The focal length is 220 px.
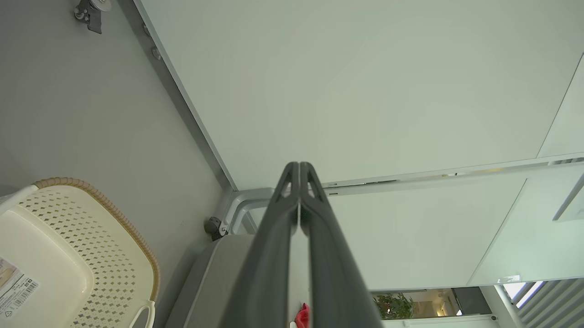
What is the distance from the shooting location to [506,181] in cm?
82.6

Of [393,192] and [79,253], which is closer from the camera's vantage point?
[79,253]

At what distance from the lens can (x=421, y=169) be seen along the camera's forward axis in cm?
82.7

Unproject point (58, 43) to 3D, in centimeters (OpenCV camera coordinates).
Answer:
(-47.5, -23.3, 42.2)

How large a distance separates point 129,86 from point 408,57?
0.748 metres

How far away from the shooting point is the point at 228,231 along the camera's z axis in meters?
0.887

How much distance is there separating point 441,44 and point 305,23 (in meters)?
0.356

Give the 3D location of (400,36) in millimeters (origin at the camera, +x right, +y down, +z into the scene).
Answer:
(275, -310, 559)

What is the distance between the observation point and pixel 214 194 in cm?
90.9

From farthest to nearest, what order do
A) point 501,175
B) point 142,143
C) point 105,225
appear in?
point 501,175, point 142,143, point 105,225

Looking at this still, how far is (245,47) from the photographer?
23.73 inches

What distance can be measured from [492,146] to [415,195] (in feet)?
1.010

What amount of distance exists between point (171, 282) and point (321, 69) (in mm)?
751

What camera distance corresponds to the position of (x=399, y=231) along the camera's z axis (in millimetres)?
1048

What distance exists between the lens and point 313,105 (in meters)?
0.696

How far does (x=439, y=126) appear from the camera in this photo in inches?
27.96

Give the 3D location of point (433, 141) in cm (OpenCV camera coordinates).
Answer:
(47.6, -5.5, 74.7)

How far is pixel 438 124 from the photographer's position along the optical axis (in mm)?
704

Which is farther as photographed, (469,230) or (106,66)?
(469,230)

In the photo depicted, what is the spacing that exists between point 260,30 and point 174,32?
0.236m

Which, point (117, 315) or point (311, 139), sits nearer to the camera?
point (117, 315)

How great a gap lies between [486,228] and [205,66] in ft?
4.381

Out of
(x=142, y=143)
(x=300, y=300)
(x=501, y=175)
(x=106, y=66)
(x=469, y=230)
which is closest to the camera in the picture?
(x=106, y=66)
